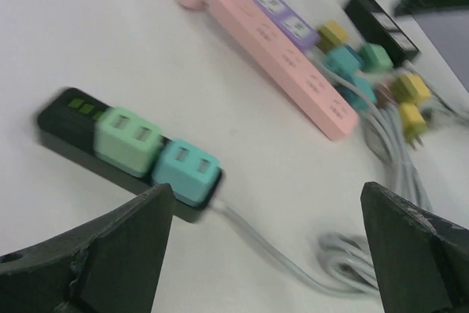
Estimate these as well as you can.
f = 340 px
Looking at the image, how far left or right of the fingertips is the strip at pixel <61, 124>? Around 16.7 cm left.
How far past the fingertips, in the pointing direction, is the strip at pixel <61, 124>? Around 11.0 cm to go.
